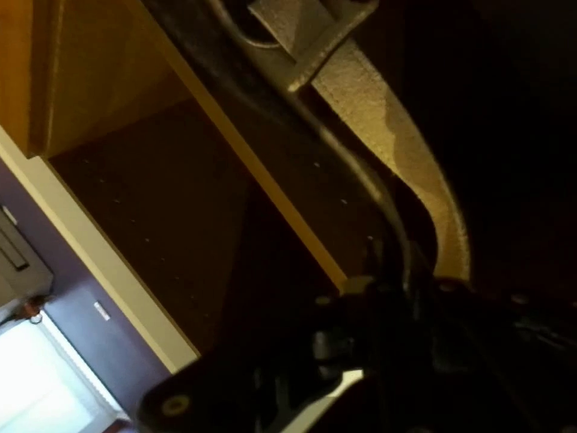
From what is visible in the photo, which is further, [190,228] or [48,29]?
[190,228]

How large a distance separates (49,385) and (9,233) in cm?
157.5

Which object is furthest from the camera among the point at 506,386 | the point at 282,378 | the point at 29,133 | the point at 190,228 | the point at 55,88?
the point at 190,228

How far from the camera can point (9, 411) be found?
12.481ft

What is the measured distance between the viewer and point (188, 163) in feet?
2.132

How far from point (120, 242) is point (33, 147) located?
14.9 centimetres

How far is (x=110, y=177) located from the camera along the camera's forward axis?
1.986 ft

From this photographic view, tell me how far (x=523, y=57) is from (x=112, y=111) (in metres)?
0.487

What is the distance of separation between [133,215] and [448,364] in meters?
0.555

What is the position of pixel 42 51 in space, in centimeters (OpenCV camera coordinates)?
(-20.7, -14.0, 38.7)

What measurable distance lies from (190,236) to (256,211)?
10.1 cm

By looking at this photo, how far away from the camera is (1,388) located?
3.806m

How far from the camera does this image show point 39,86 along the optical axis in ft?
1.422

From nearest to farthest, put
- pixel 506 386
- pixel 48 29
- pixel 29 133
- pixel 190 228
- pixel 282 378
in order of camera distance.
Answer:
pixel 506 386, pixel 282 378, pixel 48 29, pixel 29 133, pixel 190 228

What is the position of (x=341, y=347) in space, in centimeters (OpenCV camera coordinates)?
(1.5, 3.7, 12.2)

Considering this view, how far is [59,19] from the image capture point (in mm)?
354

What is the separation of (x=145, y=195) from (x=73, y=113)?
0.484 ft

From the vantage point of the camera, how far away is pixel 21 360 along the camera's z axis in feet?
12.624

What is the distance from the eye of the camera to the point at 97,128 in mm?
578

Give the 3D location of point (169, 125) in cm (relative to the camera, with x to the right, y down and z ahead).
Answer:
(-17.1, -13.1, 65.3)

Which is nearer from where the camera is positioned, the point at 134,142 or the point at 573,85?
the point at 573,85

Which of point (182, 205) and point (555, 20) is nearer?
point (555, 20)

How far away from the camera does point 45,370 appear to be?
389.0 centimetres
